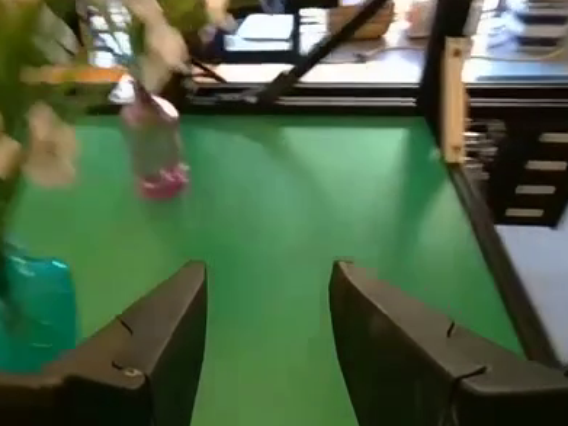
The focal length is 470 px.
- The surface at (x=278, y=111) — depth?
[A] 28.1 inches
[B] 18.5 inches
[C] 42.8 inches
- [A]
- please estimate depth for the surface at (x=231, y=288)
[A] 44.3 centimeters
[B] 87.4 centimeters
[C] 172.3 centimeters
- [A]
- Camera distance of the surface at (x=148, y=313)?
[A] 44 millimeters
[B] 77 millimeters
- [B]
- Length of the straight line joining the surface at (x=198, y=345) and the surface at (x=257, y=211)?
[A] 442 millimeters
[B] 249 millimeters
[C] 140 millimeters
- [A]
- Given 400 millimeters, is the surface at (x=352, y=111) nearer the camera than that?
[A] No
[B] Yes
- [A]
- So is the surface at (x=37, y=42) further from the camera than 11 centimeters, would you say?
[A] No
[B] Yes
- [B]
